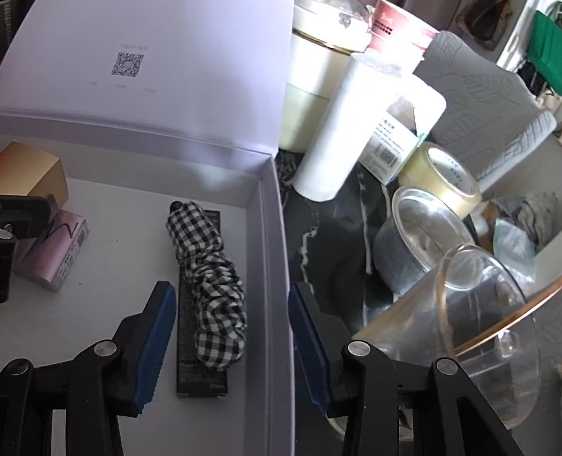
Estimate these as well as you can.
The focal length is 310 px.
the white box near (x=269, y=267) to the black-and-white checked scrunchie near (x=207, y=267) dist (centimetres): 3.6
3D dist the metal tin near (x=423, y=236) to the white roll near (x=343, y=126) (centimetres): 13.2
greater camera distance (the metal tin near (x=423, y=236), the surface at (x=214, y=417)): metal tin near (x=423, y=236)
the surface at (x=43, y=269) ↔ the long black box near (x=201, y=371) distance (centimetres): 10.4
the surface at (x=426, y=164) z distance from camera (centimetres): 30.7
